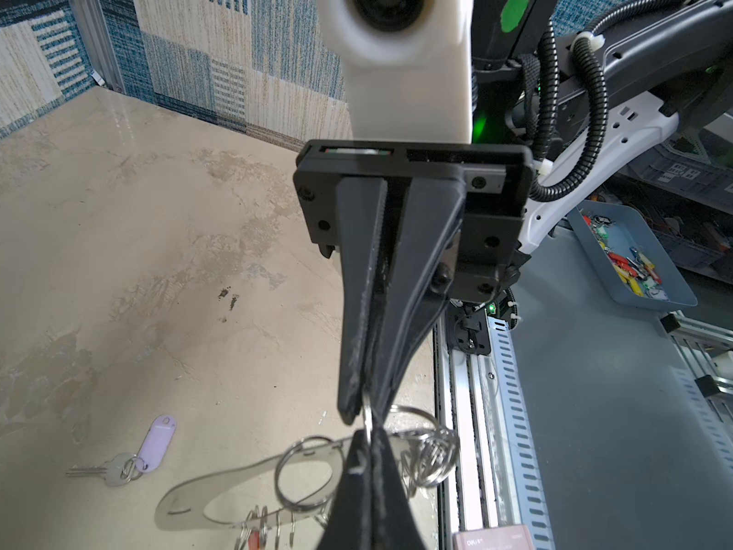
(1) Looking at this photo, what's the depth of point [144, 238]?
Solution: ~43.5 cm
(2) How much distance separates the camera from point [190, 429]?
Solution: ~32.5 cm
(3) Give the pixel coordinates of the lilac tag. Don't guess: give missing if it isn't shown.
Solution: [155, 440]
